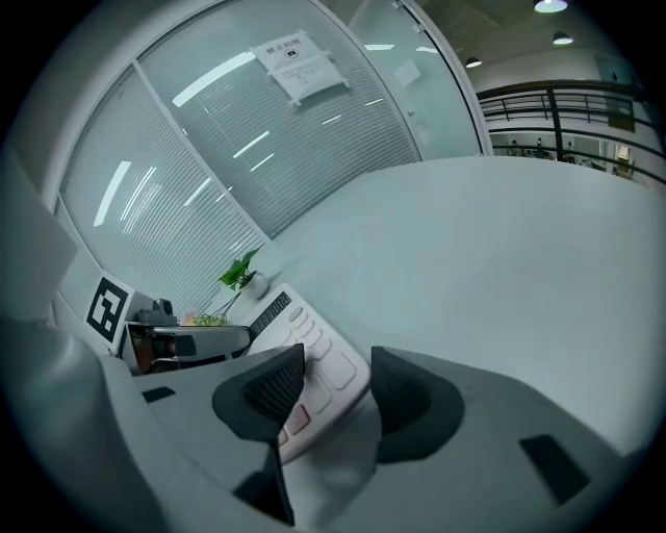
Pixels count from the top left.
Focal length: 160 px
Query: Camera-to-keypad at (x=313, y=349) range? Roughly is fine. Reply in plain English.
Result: 11 centimetres from the camera.
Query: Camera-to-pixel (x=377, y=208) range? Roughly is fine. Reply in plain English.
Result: 31 centimetres from the camera.
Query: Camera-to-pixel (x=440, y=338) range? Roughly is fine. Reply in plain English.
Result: 9 centimetres from the camera.
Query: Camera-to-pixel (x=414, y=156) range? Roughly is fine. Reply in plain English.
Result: 87 centimetres from the camera.
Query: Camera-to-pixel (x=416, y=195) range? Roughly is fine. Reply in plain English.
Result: 26 centimetres from the camera.
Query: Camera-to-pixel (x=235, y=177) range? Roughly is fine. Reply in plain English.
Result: 64 centimetres from the camera.
